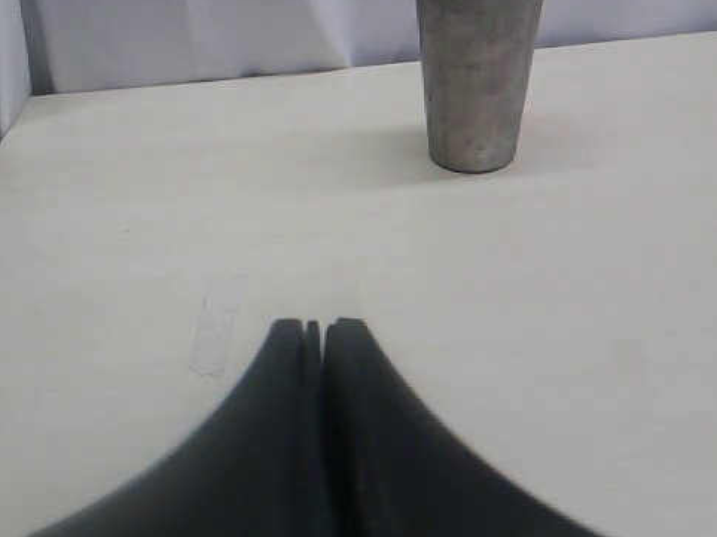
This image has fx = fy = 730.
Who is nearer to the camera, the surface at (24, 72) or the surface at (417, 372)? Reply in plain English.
Comparing the surface at (24, 72) and the surface at (417, 372), the smaller distance from the camera belongs to the surface at (417, 372).

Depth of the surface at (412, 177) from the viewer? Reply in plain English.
The distance from the camera to the surface at (412, 177) is 50.8 cm.

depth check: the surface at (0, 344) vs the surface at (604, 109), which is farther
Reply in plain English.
Comparing the surface at (0, 344) with the surface at (604, 109), the object at greater depth is the surface at (604, 109).

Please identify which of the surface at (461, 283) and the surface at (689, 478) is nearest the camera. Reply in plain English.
Depth-wise, of the surface at (461, 283) and the surface at (689, 478), the nearer is the surface at (689, 478).

